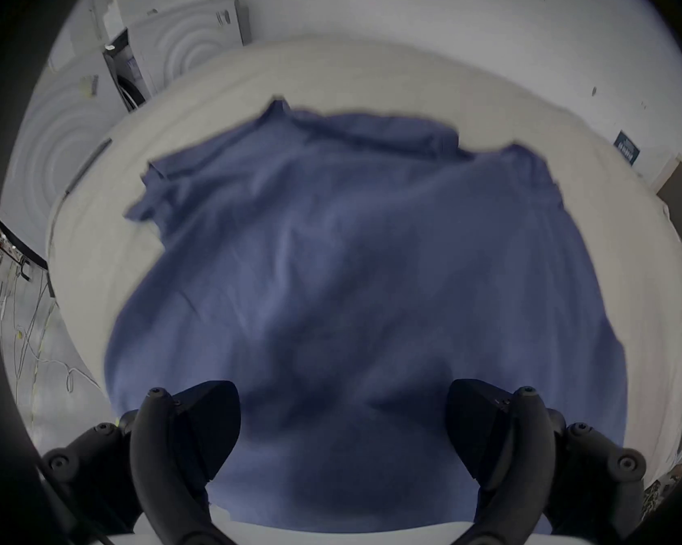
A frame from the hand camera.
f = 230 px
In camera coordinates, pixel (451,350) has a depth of 11 cm.
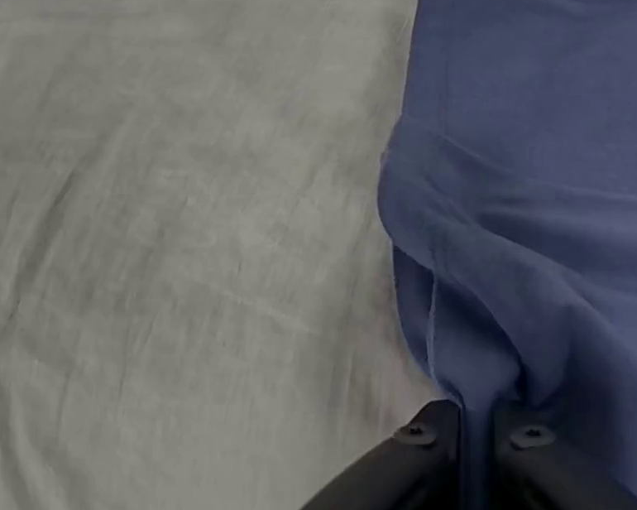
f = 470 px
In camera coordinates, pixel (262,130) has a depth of 22 cm.
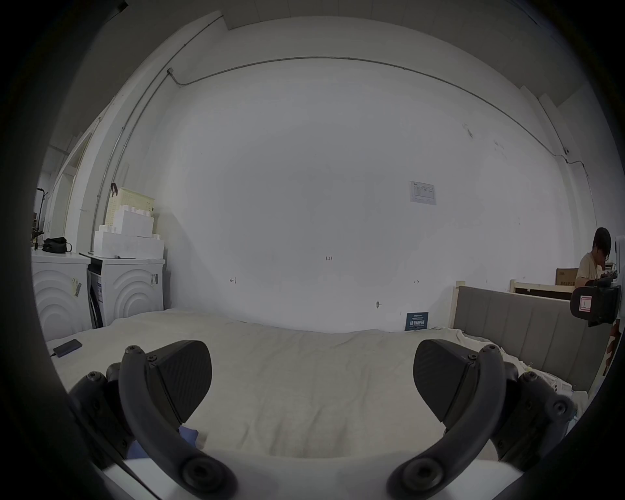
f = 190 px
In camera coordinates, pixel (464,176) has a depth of 113 cm.
